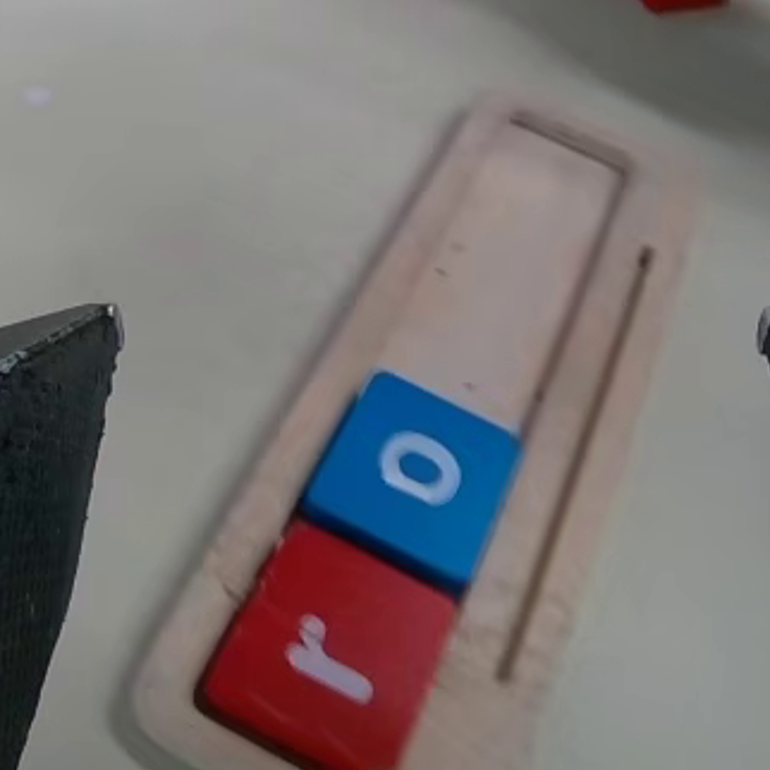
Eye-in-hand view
Prompt: I need the width of the blue tile @ x=412, y=481. Report lengths in millimetres.
Response: ~30 millimeters

Prompt: What's the camera's distance to the blue tile @ x=412, y=481 (millimetres)?
Response: ~162 millimeters

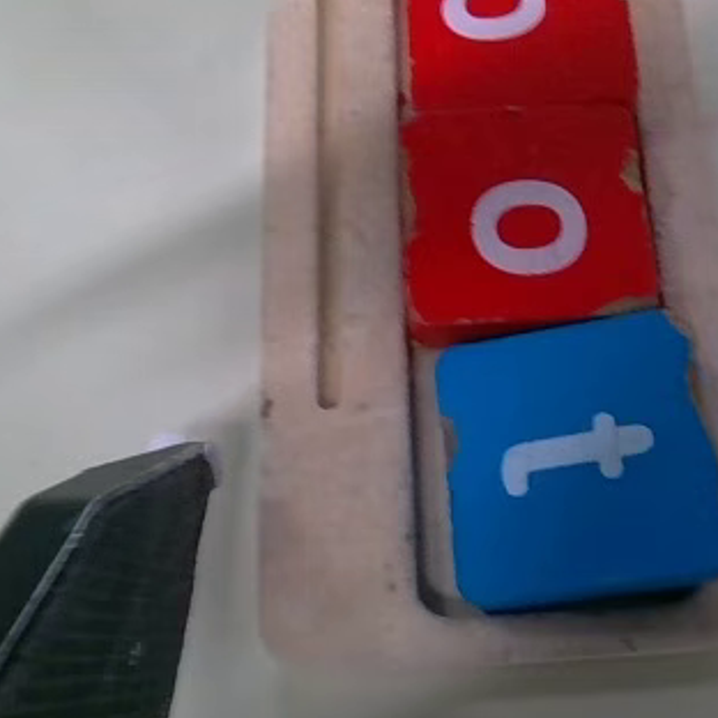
Prompt: What's the camera's distance to the blue tile @ x=587, y=472 (millimetres)?
Response: ~100 millimeters

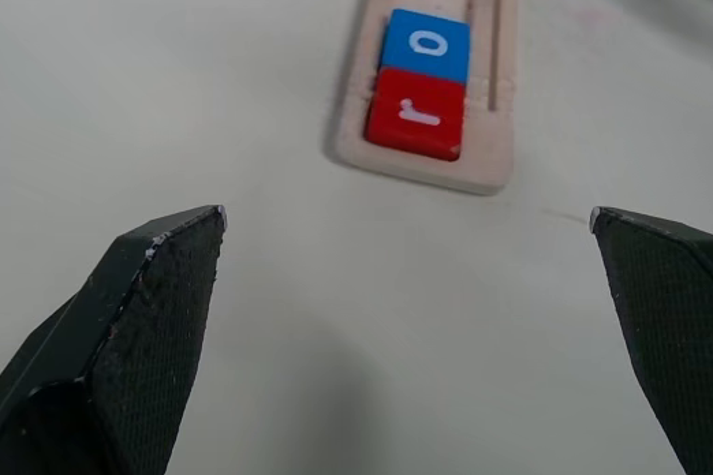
Prompt: What's the camera's distance to the blue tile (millimetres)?
Response: ~193 millimeters

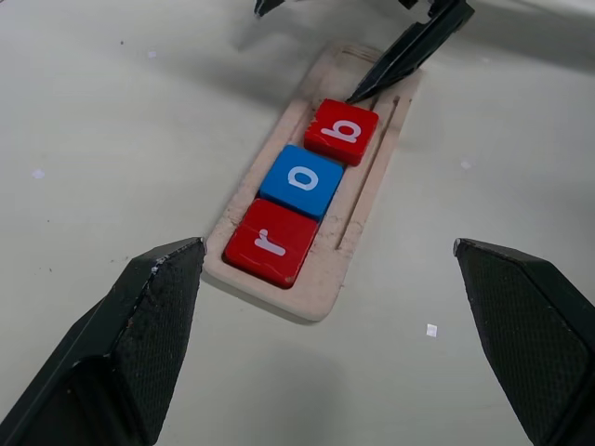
Prompt: What's the camera's distance to the blue tile (millimetres)?
Response: ~168 millimeters

